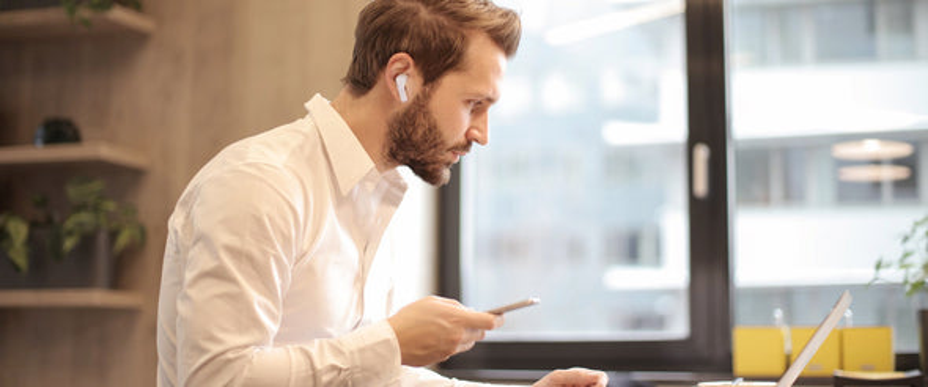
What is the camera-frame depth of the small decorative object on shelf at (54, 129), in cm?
265.6
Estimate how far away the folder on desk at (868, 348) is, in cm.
210.7
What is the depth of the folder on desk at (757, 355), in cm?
218.8
